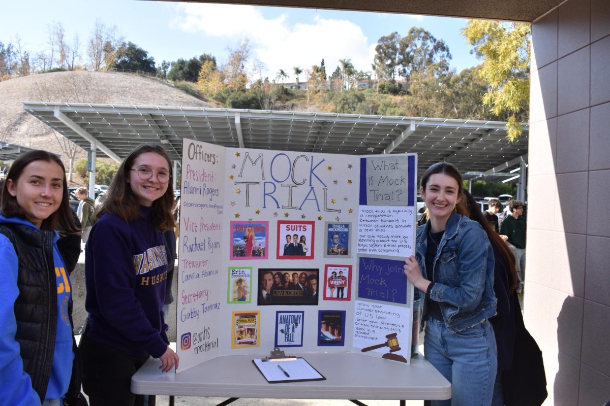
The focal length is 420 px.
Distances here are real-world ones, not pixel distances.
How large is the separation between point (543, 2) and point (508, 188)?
1407 inches

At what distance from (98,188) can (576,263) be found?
29.0 m

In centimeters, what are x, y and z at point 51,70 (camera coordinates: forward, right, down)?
(7581, -4596, -2402)

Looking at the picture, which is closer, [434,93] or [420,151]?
[420,151]

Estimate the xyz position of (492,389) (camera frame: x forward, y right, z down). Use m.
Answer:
(2.14, 0.96, 0.96)

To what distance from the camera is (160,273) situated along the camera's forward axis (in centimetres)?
203

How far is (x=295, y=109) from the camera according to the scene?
231 feet

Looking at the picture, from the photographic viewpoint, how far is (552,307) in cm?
326

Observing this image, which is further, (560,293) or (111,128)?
(111,128)

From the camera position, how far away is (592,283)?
282 centimetres

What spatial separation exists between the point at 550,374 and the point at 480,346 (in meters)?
1.62

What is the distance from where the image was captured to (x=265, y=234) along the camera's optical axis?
7.47ft

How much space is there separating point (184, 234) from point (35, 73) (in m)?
86.6

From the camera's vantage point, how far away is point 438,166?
231cm

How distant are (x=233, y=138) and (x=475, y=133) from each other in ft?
31.3

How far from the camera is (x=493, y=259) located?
221 centimetres

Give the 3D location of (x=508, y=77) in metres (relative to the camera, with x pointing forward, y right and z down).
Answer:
(13.36, 6.49, -4.00)

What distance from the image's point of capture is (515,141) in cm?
1678

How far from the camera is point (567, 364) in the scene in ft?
9.95

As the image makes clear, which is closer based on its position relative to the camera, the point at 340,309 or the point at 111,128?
the point at 340,309

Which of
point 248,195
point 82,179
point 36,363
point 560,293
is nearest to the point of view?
point 36,363

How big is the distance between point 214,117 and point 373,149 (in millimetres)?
7571

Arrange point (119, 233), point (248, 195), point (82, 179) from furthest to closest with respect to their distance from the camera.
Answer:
point (82, 179) → point (248, 195) → point (119, 233)
